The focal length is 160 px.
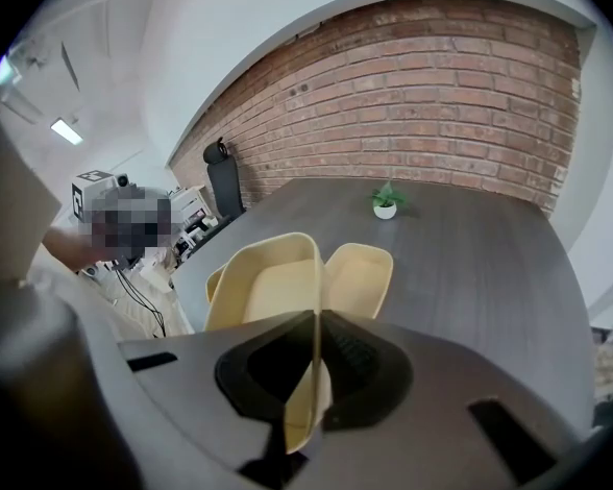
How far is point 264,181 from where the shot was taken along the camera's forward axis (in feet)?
3.76

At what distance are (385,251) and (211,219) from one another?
1005mm

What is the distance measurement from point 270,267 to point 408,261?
0.931ft

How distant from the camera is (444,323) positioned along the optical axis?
0.19 metres

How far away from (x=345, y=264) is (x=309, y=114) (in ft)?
2.29

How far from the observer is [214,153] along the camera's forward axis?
3.275 ft

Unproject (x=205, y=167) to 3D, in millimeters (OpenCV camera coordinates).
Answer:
(-1258, -933, 1642)

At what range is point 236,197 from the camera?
1111 millimetres

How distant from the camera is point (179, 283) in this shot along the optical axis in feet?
1.54

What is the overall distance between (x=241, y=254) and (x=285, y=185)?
76.7 centimetres

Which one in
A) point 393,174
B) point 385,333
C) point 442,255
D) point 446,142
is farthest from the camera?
point 393,174

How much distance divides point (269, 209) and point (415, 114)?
68.2cm

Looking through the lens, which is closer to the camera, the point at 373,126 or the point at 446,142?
the point at 446,142

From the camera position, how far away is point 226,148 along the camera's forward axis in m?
1.14

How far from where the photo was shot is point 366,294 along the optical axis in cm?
27.0

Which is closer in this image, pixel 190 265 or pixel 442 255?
pixel 442 255

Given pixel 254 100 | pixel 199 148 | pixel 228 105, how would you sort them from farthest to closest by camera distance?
pixel 199 148
pixel 228 105
pixel 254 100

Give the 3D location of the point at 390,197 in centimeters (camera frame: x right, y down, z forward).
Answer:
(22.0, -12.4, 36.7)

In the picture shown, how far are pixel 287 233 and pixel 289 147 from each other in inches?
22.98

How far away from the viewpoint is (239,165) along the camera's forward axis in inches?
47.16

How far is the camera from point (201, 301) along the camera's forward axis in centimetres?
38.3

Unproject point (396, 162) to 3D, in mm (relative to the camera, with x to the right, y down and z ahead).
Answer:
(359, -331, 520)
